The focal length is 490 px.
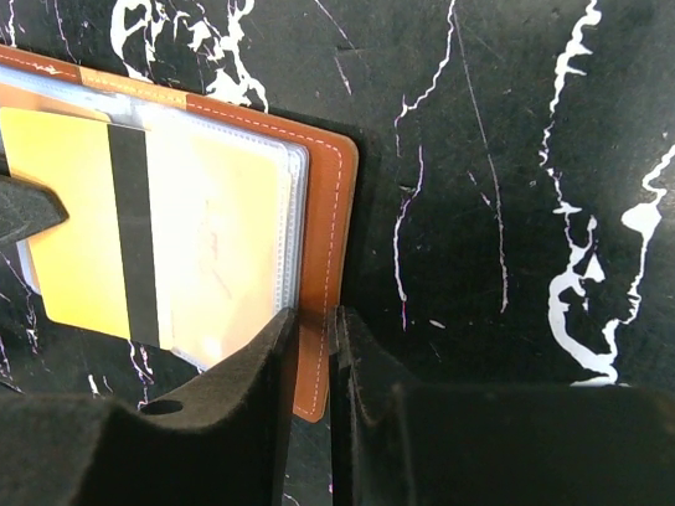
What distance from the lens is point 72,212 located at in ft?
0.55

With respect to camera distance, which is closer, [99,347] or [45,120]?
[45,120]

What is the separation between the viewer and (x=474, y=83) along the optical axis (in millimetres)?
109

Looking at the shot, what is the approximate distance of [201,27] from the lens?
136 mm

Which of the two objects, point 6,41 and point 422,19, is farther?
point 6,41

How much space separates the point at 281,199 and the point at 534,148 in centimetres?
6.5

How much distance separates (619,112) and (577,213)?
0.02 metres

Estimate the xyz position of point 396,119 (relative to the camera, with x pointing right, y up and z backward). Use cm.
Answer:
(1.4, 3.3, -12.0)

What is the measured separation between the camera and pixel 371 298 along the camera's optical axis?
14.4 centimetres

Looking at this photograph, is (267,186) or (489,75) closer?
(489,75)

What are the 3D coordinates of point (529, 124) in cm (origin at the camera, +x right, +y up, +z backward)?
(4.2, 2.8, -10.7)

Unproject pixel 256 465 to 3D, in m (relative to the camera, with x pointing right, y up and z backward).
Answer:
(-0.013, -0.034, -0.078)

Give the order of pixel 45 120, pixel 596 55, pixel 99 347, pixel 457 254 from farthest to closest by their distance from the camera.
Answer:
pixel 99 347
pixel 45 120
pixel 457 254
pixel 596 55

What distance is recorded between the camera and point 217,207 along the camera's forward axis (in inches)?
5.64

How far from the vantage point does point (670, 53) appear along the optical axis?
91 millimetres

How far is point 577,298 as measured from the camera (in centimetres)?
11.7

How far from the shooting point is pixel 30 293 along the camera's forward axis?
0.24m

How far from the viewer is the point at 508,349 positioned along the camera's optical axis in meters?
0.13

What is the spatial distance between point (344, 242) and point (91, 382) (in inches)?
7.10

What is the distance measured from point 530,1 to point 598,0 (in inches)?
0.49

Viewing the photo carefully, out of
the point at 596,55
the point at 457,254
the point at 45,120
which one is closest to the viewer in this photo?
the point at 596,55

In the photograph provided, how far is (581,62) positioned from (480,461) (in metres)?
0.09
